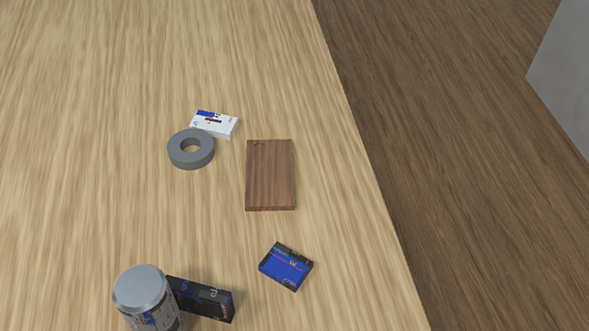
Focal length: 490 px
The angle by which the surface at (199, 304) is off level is 90 deg.
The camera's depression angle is 50 deg.
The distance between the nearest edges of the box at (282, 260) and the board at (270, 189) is 5.9 cm.
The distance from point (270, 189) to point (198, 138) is 14.9 cm.
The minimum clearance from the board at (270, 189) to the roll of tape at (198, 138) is 5.0 cm.
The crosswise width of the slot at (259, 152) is 1.7 cm.
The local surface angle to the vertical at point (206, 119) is 90 deg.
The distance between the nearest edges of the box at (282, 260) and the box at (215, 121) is 20.9 cm.
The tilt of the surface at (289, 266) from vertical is 90 deg.
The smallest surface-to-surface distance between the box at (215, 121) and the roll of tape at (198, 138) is 0.5 cm.
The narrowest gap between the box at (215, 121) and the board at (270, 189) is 2.9 cm.
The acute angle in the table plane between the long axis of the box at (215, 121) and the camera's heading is 75 deg.
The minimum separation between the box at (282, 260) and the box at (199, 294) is 6.1 cm.
